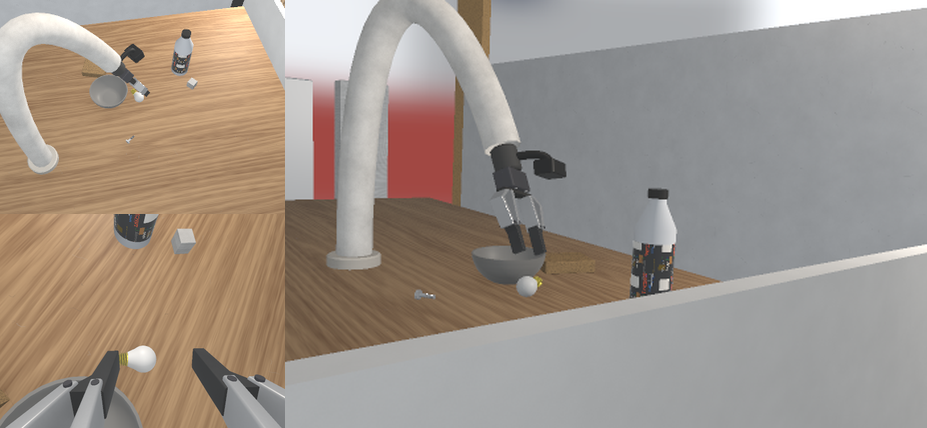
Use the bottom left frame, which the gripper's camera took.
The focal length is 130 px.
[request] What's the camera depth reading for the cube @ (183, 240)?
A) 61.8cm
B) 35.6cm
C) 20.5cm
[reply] C)
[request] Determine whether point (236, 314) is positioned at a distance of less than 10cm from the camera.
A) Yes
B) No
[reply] B)
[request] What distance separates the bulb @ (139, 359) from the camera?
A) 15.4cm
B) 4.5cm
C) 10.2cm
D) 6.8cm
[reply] A)
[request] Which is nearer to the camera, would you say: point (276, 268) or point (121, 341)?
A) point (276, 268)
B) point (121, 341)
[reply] B)
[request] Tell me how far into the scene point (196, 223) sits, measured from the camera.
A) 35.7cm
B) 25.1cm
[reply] B)
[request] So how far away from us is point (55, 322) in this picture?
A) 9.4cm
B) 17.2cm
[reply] B)
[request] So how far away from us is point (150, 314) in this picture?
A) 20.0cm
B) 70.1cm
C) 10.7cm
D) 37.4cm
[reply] A)
